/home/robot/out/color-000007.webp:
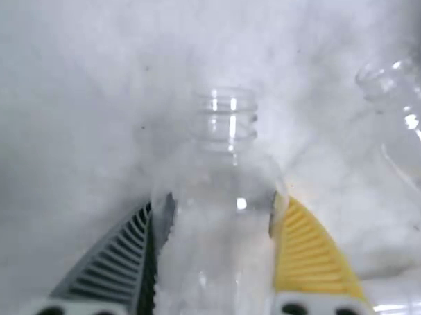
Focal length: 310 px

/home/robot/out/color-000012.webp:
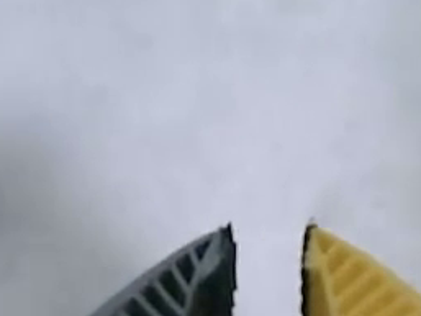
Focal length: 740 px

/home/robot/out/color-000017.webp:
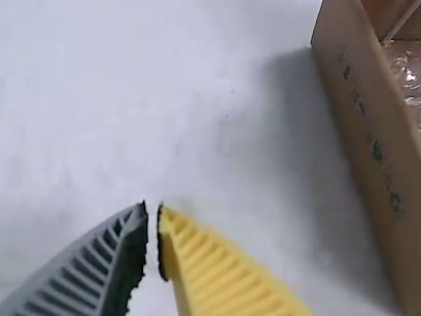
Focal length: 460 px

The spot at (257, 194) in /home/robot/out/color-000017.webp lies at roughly 22.7 cm from the camera.
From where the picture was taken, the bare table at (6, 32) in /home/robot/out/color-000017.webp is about 27.7 cm away.
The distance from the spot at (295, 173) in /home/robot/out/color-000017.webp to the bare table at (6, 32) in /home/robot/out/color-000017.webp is 19.3 cm.
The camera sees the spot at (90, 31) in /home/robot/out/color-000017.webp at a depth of 28.2 cm.
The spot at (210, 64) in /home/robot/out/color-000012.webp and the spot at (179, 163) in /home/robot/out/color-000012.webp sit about 2.8 cm from each other.
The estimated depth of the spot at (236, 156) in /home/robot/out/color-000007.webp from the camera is 12.8 cm.
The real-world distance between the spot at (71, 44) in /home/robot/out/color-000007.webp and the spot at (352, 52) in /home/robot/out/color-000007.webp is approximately 9.5 cm.
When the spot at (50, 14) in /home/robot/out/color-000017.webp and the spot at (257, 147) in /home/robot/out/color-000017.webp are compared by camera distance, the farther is the spot at (50, 14) in /home/robot/out/color-000017.webp.
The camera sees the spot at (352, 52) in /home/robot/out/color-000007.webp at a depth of 10.8 cm.
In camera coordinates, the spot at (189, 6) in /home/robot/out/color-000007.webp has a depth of 10.2 cm.
